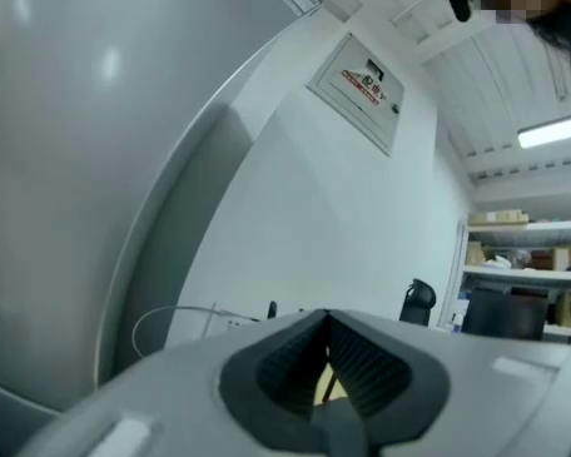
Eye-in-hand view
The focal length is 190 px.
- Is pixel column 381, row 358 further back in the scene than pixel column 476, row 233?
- no
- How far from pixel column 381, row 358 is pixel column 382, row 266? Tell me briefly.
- The distance is about 0.669 m.
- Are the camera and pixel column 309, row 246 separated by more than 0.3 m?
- yes
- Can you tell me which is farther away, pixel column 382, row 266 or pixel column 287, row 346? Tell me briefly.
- That's pixel column 382, row 266.
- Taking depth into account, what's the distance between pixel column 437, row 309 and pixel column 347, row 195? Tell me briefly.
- That's roughly 1.302 m.
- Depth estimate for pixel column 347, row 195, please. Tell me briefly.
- It's 0.578 m away.
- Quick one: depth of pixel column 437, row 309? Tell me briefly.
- It's roughly 1.098 m from the lens.
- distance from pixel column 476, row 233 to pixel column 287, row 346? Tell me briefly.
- ~1.829 m
